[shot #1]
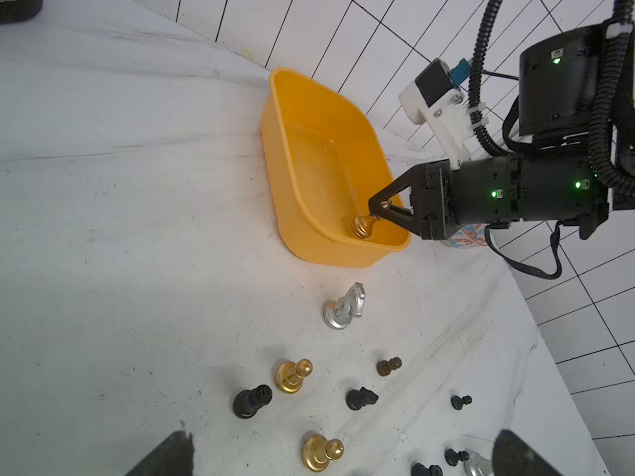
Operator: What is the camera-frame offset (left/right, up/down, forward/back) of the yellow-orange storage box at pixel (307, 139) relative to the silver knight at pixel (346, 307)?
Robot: 5.0 centimetres left; 21.2 centimetres up; 13.6 centimetres forward
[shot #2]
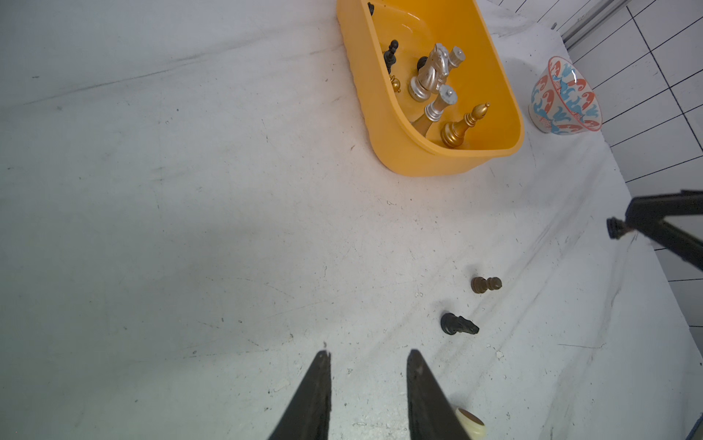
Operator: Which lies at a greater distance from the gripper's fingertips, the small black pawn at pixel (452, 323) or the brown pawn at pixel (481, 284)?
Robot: the brown pawn
